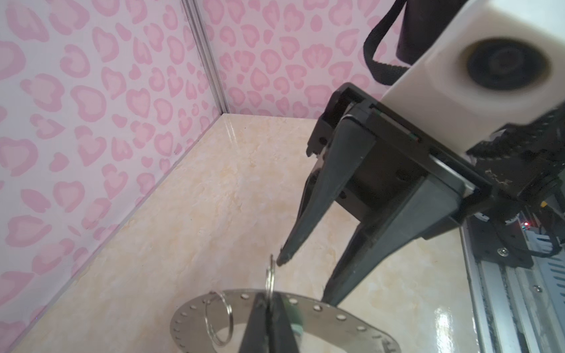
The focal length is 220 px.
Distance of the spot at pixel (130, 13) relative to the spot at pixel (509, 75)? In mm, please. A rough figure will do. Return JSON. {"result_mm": 717}
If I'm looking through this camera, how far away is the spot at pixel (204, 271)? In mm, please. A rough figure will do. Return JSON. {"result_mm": 431}
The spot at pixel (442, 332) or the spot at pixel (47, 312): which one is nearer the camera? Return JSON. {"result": "spot at pixel (442, 332)"}
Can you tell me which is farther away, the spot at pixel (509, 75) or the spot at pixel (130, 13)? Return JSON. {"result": "spot at pixel (130, 13)"}
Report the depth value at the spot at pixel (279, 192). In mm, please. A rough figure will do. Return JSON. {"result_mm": 545}
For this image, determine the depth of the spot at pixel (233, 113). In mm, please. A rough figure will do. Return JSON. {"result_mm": 906}
